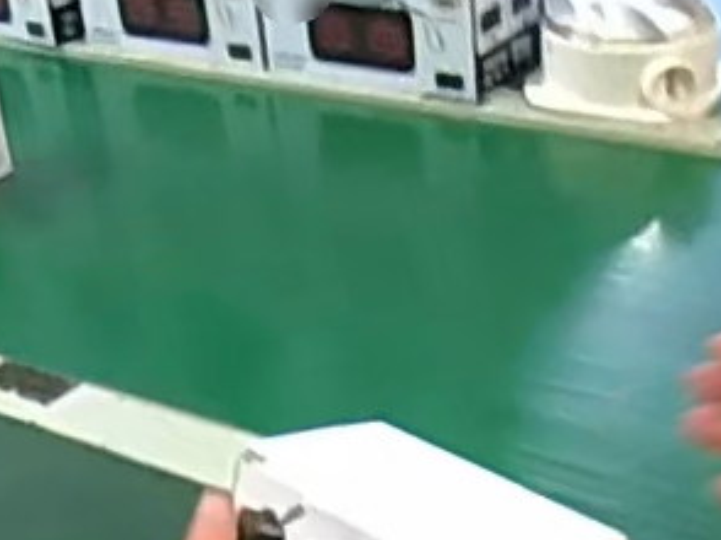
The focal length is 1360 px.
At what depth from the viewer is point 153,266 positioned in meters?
1.218

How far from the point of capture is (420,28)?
96.6cm

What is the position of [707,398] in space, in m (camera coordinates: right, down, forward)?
(0.123, 0.046, 0.481)

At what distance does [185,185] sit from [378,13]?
0.259 meters

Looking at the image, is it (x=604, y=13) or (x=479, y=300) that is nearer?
(x=604, y=13)

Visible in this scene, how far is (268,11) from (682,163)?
1.119ft

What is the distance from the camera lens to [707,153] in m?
0.870

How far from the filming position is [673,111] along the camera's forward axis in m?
0.905

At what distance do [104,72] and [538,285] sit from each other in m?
0.423

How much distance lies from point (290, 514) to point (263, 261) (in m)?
0.775

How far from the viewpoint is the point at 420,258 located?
1077 millimetres

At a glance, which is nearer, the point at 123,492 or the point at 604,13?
the point at 123,492

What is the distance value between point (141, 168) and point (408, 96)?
1.012 ft

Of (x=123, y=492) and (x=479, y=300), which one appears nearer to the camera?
(x=123, y=492)

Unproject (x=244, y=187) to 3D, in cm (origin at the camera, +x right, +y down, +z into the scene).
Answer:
(-9.5, -6.8, 111.8)

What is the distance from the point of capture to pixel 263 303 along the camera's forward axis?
46.58 inches

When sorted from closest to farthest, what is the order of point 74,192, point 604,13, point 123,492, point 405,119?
1. point 123,492
2. point 604,13
3. point 405,119
4. point 74,192

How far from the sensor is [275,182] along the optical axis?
1.101 metres

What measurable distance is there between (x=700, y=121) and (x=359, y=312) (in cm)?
36.0

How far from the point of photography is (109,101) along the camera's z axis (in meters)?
1.185

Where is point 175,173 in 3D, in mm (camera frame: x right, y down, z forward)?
(-155, -81, 1144)

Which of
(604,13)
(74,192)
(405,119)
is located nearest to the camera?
(604,13)

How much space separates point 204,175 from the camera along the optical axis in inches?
44.39
